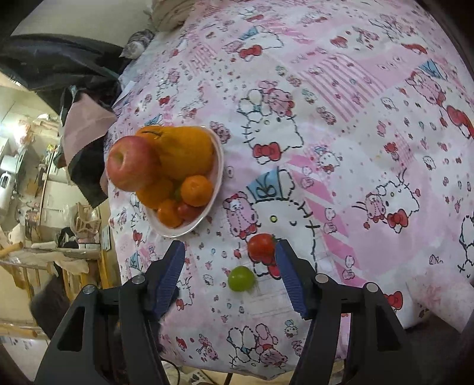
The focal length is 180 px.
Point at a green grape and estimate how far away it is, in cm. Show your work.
Pixel: (241, 278)
Edge pixels: (227, 279), (256, 279)
Size in pixels = 256 - 227 = 29 px
Real size ~ 3.5 cm
Depth = focal length * real size / size in pixels = 180 * 3.5 / 29 = 21.7 cm
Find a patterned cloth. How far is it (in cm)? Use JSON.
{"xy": [340, 118], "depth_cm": 17.6}
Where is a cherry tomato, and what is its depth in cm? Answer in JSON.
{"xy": [261, 246], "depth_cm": 20.0}
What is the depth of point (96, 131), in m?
0.50
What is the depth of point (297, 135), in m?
0.21
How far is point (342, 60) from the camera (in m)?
0.17
